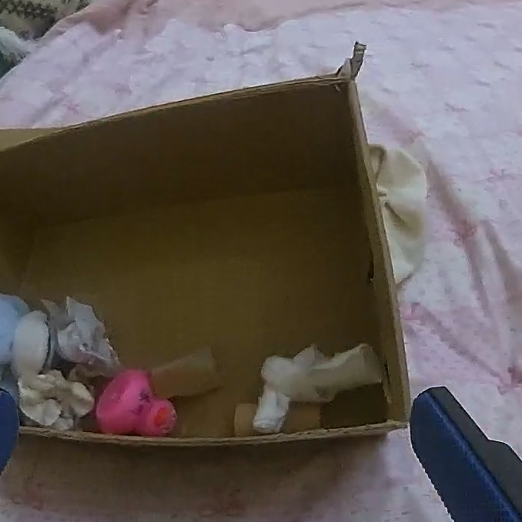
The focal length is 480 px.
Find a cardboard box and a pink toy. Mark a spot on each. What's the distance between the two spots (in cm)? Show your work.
Cardboard box: pixel (219, 222), depth ≈ 34.3 cm
Pink toy: pixel (129, 406), depth ≈ 26.0 cm
Offset across the image ≈ 12.2 cm
Depth offset = 34.3 - 26.0 = 8.3 cm
Total distance = sqrt(offset across the image^2 + depth offset^2) = sqrt(12.2^2 + 8.3^2) = 14.8 cm
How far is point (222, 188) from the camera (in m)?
0.339
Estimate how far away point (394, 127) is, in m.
0.453
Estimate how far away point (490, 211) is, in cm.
34.3
